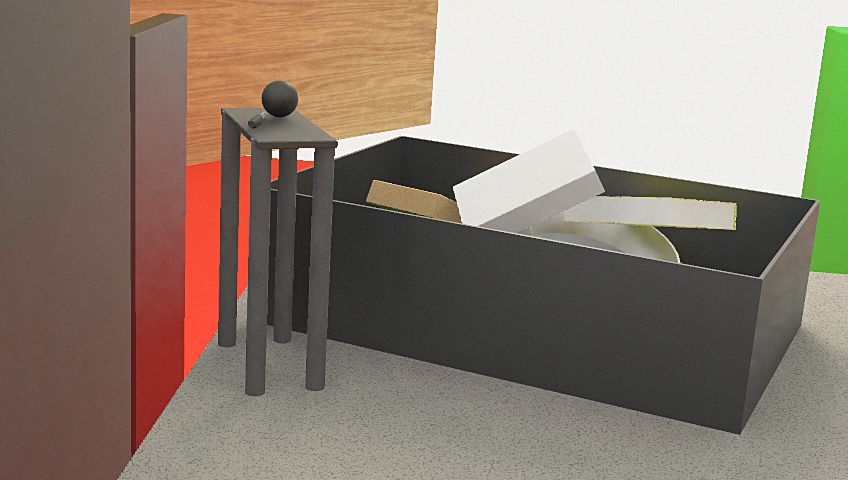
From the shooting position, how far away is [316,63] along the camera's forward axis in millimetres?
6603

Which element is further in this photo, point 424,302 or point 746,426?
point 424,302

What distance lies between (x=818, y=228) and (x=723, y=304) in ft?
8.714

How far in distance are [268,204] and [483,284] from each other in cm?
26.8

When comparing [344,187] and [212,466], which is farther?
[344,187]

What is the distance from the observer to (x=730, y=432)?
1.299 meters

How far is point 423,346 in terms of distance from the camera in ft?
4.703

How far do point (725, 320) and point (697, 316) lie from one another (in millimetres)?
29

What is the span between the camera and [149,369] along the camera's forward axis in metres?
3.052

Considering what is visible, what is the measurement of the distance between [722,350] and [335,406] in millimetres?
404

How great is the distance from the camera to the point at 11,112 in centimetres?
144.2

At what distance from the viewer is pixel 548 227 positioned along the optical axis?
167.0 centimetres

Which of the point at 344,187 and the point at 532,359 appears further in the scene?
the point at 344,187

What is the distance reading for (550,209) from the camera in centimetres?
145.7

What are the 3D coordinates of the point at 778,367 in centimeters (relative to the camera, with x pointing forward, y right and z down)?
(149.0, 42.4, 15.2)

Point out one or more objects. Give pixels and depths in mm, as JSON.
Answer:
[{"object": "ball", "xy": [279, 98], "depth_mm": 1332}, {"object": "box", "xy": [530, 186], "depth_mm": 1476}]

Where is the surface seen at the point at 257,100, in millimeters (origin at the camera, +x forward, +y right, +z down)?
(6327, -845, -708)

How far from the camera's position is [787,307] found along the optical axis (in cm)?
147.6
